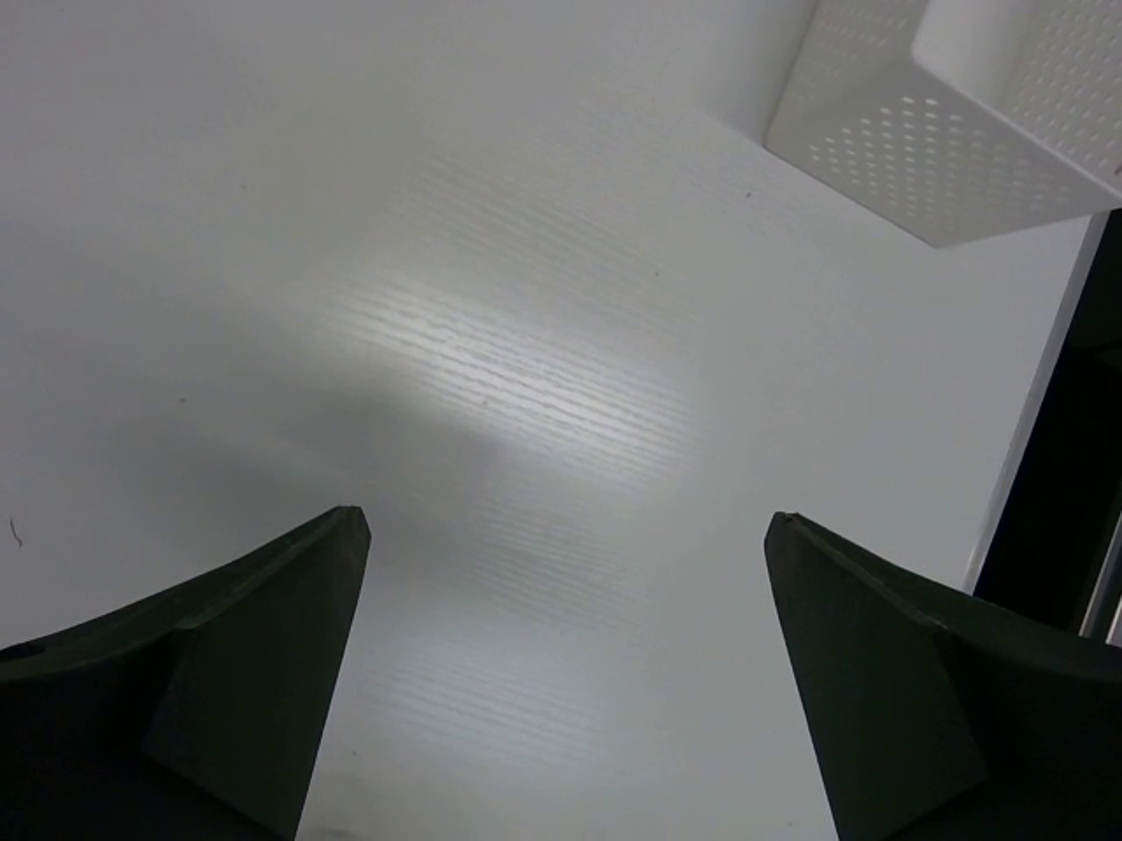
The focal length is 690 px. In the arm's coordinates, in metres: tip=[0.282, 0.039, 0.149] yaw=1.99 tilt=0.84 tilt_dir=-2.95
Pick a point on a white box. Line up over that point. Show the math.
White box: pixel (956, 114)
Spot straight below the gripper: (474, 463)
Error right in the picture: about 0.173 m
Error up in the picture: about 0.134 m
Picture right, in the arm's axes = (cos(yaw), sin(yaw)) = (cos(1.99), sin(1.99)) = (-0.407, 0.913)
Picture up, in the arm's axes = (-sin(yaw), cos(yaw)) = (-0.913, -0.407)
Move = error right * picture right + error up * picture up = 0.173 * (-0.407, 0.913) + 0.134 * (-0.913, -0.407) = (-0.193, 0.103) m
Target = tip + move = (0.282, 0.039) + (-0.193, 0.103) = (0.089, 0.142) m
Length of the move = sqrt((-0.193)^2 + 0.103^2) = 0.219 m
Already lined up (within 0.02 m)? 0.219 >= 0.02, so no
